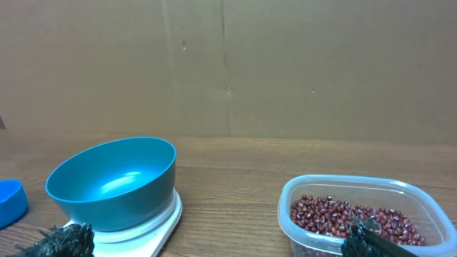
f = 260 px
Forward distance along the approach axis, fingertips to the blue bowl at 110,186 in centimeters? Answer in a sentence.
Along the gripper's pointing direction, the blue bowl at 110,186 lies ahead of the fingertips by 27.1cm.
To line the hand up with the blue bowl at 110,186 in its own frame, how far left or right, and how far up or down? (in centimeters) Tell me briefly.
Go 17.7cm to the left and 16.2cm down.
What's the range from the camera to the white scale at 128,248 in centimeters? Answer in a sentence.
The z-distance from the camera to the white scale is 31.6cm.
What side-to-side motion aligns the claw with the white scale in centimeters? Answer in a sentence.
The left/right gap between the gripper fingers and the white scale measures 11.4cm to the left.
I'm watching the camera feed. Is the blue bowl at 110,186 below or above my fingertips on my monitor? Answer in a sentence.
In the picture, the blue bowl at 110,186 is above the fingertips.
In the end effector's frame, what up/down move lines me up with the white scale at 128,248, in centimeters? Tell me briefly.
Move the gripper 17.8cm down.
